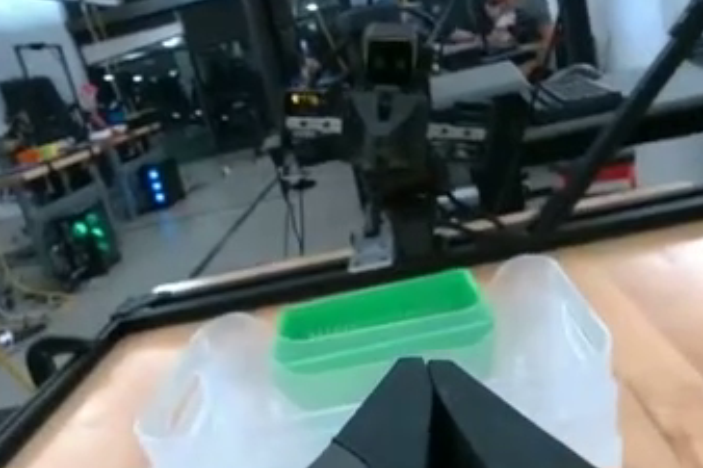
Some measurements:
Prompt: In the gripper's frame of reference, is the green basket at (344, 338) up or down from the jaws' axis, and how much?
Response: Shift 0.136 meters down.

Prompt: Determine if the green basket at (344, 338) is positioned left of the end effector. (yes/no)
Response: yes

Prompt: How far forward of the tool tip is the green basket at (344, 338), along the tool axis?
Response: Close to 0.317 meters.

